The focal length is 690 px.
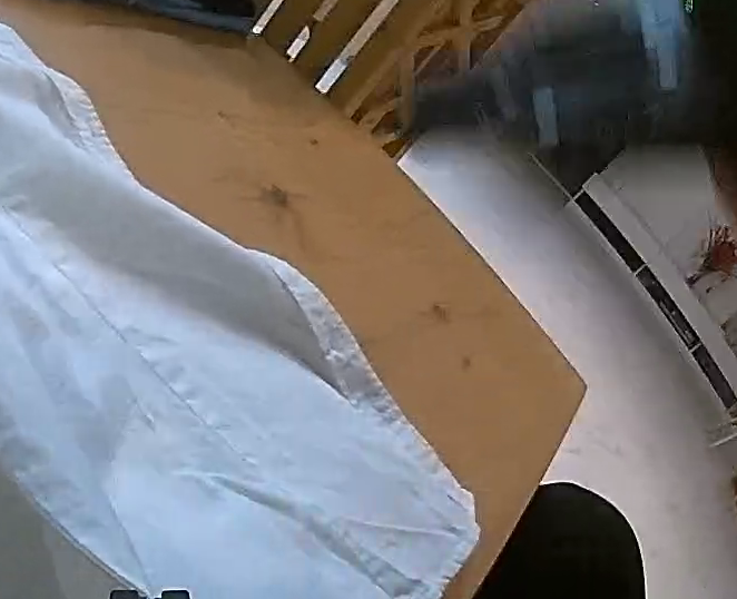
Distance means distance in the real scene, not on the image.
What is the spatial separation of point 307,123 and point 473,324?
0.229 m

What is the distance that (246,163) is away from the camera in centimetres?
46.1

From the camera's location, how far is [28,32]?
15.79 inches

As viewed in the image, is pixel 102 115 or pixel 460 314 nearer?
pixel 102 115

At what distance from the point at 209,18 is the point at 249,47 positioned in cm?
5.7

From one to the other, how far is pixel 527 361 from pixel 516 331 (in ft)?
0.128

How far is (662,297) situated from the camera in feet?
12.261

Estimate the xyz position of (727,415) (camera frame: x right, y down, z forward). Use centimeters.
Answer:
(213.0, 53.3, 357.5)

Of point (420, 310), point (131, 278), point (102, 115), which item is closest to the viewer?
point (131, 278)

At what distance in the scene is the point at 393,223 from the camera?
56.3cm

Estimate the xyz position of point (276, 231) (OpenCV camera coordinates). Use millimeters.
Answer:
(-55, -42, 419)

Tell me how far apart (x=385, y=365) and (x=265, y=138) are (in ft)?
0.700

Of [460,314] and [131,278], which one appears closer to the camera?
[131,278]

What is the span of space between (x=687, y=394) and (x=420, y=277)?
326.0cm

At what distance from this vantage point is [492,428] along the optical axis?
0.444 m

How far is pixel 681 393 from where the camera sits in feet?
10.643

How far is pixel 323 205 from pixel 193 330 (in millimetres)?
240

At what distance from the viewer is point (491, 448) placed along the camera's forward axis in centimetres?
42.5

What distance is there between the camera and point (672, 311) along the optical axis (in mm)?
3718

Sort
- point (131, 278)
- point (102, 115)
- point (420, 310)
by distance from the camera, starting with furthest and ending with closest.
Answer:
point (420, 310)
point (102, 115)
point (131, 278)

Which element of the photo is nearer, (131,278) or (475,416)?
(131,278)

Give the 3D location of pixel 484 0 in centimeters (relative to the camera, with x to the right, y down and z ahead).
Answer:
(14.0, -31.2, 67.4)

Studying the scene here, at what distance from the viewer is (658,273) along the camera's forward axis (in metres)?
3.736
